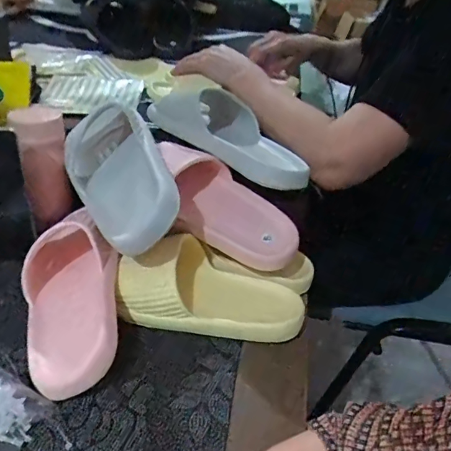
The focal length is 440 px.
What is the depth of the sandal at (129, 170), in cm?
49.9
